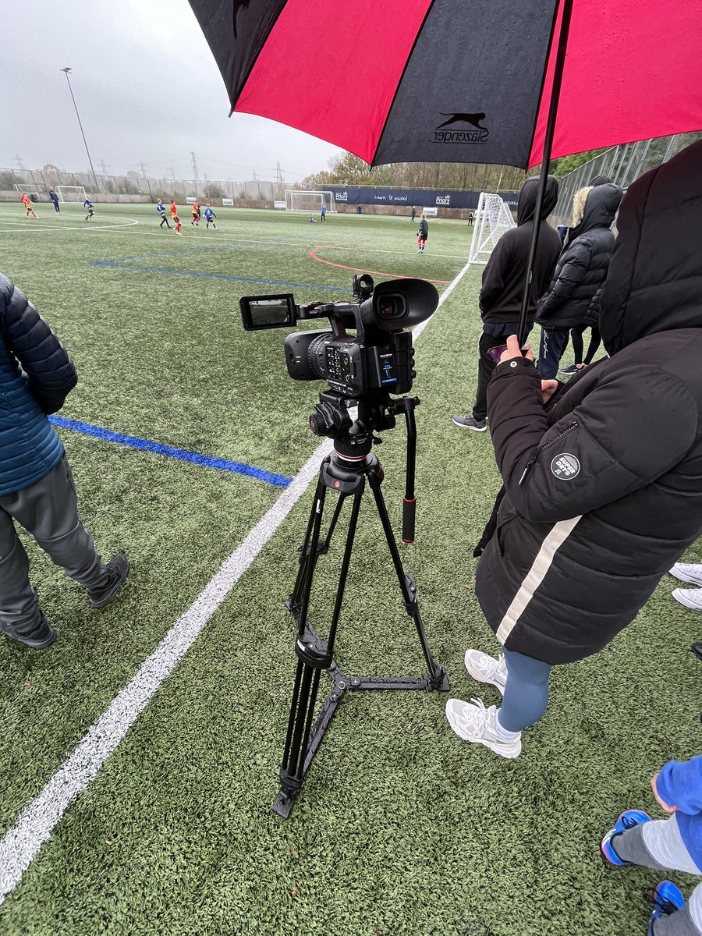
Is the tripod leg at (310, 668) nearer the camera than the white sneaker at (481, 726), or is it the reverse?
the tripod leg
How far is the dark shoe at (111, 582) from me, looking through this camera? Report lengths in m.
1.8 m
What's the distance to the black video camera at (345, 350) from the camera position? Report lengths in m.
1.0 m
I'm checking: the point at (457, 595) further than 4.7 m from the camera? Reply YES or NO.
NO
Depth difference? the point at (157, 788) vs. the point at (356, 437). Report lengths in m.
0.2 m
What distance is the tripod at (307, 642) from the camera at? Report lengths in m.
1.2 m
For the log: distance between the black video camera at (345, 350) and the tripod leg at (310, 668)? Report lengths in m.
0.8 m
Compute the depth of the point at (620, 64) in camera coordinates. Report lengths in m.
1.2 m
